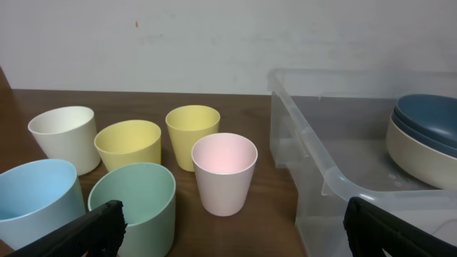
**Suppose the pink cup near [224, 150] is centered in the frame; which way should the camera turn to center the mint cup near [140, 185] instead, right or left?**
left

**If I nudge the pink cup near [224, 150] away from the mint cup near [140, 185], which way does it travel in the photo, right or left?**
right

